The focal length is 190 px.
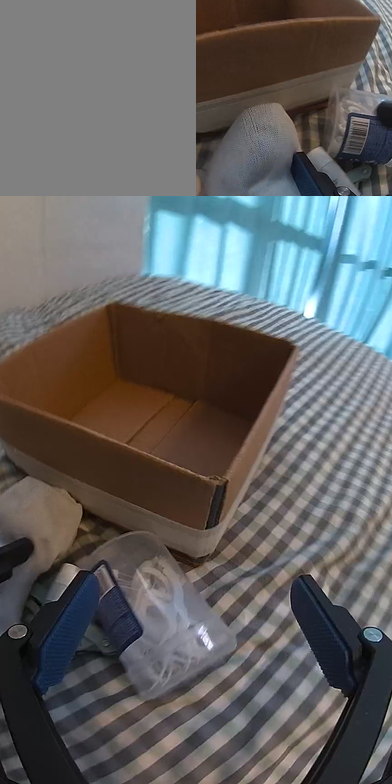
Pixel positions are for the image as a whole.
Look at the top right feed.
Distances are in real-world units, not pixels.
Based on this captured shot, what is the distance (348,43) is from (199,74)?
0.343 feet

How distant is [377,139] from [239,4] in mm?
246

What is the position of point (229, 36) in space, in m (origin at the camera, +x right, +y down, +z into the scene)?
(-0.031, -0.032, 0.087)

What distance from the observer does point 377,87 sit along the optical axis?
220mm

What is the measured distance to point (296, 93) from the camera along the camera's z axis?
150 mm

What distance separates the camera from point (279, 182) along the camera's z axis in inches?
3.49

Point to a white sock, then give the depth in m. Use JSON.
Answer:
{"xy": [258, 158], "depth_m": 0.085}

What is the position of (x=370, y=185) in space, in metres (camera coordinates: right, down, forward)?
(0.074, 0.074, 0.145)

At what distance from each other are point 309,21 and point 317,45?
0.02 m

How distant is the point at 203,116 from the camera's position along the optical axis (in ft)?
0.40

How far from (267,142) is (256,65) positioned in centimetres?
4.7

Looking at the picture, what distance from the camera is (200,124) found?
0.13 metres

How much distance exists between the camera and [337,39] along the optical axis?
0.401 ft

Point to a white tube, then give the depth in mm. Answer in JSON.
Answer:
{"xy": [328, 165], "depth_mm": 127}

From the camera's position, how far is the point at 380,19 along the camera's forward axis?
0.13m

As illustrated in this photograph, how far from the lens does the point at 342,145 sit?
0.436 ft

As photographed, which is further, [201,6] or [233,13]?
[233,13]

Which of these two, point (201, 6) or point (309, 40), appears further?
point (201, 6)

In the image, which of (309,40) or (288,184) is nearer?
(288,184)
